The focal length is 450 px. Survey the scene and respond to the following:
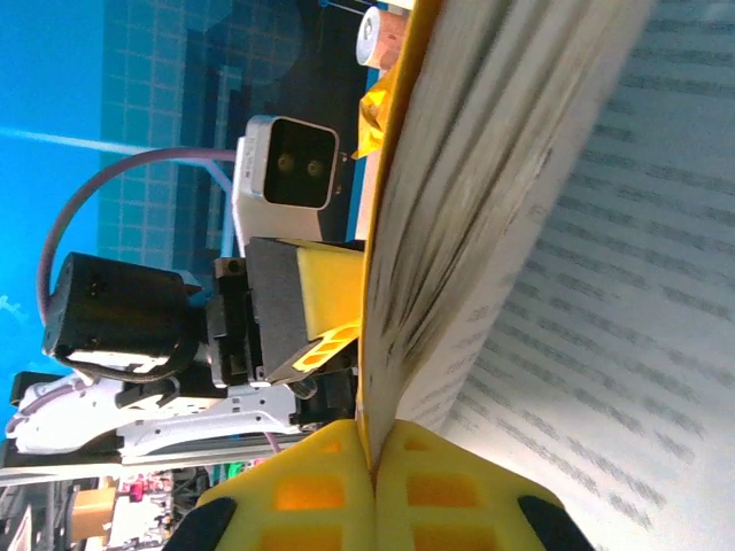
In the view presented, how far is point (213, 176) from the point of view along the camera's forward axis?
0.741 meters

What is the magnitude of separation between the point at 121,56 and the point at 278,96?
9.27 inches

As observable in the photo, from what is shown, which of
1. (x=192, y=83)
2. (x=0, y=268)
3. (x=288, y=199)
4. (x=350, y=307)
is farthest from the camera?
(x=192, y=83)

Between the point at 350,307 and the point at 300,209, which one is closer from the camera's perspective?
the point at 350,307

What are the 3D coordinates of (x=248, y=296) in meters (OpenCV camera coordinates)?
(-0.055, 0.008, 0.206)

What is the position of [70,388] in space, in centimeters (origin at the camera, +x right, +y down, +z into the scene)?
(-25.9, 9.4, 38.5)

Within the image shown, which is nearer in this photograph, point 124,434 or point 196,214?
point 124,434

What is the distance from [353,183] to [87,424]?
1.961 feet

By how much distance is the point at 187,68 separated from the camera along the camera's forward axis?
0.693 metres

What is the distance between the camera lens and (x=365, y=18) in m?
0.635

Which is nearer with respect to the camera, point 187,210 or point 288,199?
point 288,199

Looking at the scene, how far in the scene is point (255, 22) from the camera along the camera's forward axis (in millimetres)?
715

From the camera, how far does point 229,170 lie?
753mm

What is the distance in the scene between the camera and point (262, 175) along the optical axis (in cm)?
21.8

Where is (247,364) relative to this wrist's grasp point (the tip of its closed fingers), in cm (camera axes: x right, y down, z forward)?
(-5.6, 0.4, 11.0)

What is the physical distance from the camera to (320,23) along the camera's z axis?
2.480 ft

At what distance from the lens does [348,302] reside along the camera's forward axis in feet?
0.520

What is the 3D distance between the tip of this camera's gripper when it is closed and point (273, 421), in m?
0.439

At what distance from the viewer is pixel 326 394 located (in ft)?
1.693

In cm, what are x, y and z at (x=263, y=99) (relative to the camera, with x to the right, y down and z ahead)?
(-17.6, -30.2, 74.6)

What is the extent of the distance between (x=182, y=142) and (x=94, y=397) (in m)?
0.479

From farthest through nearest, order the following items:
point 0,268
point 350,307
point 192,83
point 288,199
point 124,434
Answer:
point 192,83 → point 0,268 → point 124,434 → point 288,199 → point 350,307

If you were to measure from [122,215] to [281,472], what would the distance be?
2.440 ft

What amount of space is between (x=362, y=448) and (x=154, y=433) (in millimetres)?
477

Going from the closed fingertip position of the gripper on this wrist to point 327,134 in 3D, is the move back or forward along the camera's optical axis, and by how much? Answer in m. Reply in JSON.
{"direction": "forward", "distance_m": 0.141}

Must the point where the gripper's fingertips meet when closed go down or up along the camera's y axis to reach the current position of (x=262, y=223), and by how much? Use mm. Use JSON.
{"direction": "up", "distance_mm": 63}

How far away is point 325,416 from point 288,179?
0.348 meters
